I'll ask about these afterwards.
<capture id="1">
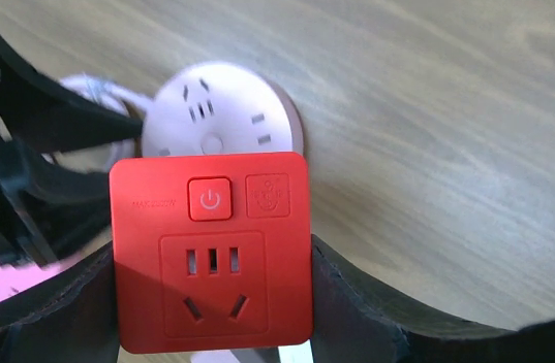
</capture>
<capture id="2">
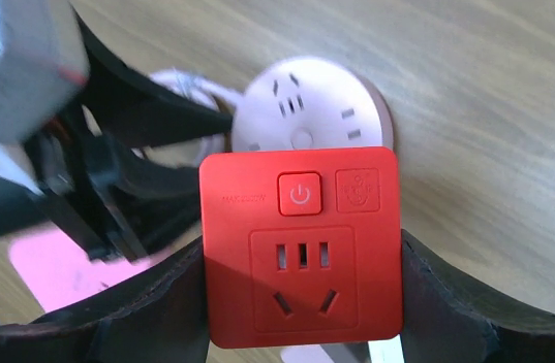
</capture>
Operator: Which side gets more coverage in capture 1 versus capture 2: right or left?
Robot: right
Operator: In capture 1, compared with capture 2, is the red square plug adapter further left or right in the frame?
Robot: left
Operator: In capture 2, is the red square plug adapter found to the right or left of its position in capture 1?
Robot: right
